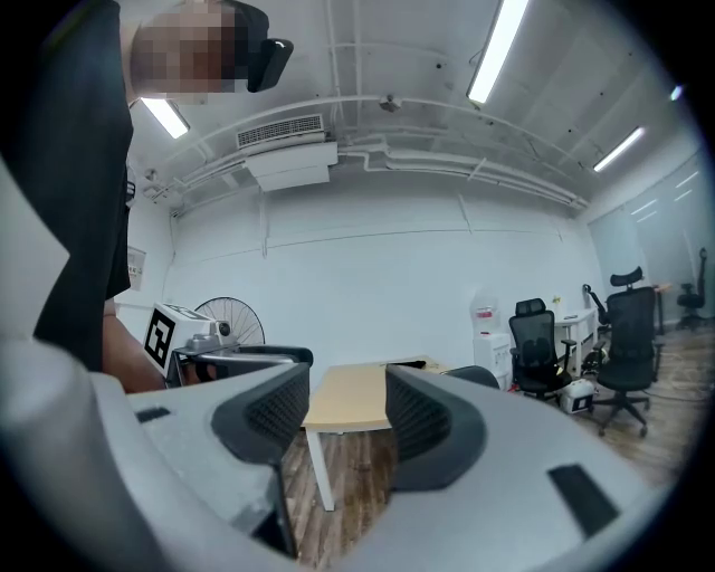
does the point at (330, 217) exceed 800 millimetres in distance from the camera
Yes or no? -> yes
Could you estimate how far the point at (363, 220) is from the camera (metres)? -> 1.955 metres or so.
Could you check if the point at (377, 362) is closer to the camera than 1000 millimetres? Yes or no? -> no
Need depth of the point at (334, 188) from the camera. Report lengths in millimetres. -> Looks like 2059 millimetres.
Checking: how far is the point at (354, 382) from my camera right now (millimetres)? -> 1170 millimetres from the camera.
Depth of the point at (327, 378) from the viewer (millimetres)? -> I'd say 1308 millimetres.
